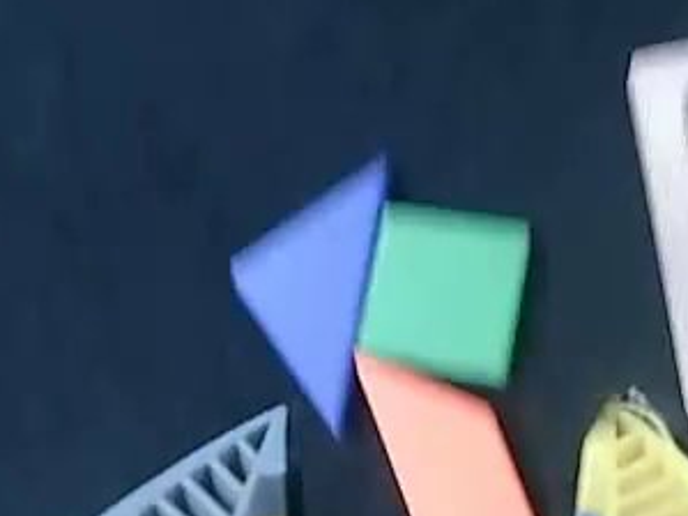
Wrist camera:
[request] Would you say point column 132, row 335 sits under 40cm away from the camera?
[reply] yes
[request] Give me the depth of point column 396, row 461.
[reply] about 23cm
[request] what depth is point column 104, row 445 at
[reply] about 26cm
[request] Range to point column 537, row 339?
[reply] about 24cm
[request] How far into the scene is point column 320, row 123, counting from the camera?
[reply] about 26cm
[request] What depth does the camera see point column 327, row 70 at?
[reply] about 27cm
[request] How far off is point column 132, row 335 from point column 104, row 445?
[reply] about 3cm
[request] Depth reading at point column 318, row 31?
[reply] about 27cm
